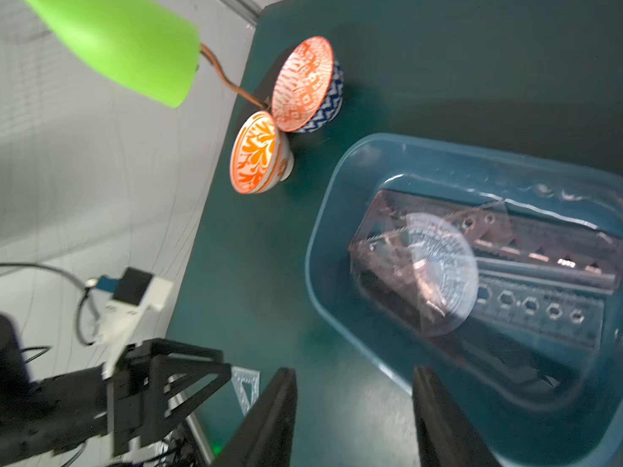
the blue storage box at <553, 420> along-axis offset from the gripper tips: 5.6 cm.
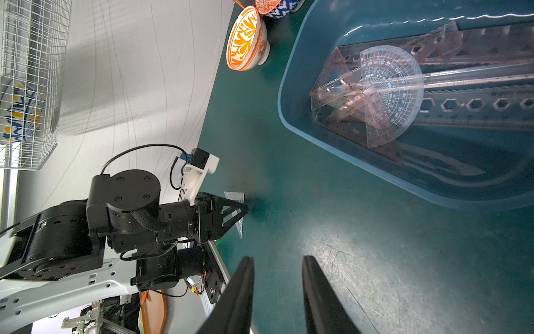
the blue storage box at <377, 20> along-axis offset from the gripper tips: 20.7 cm.
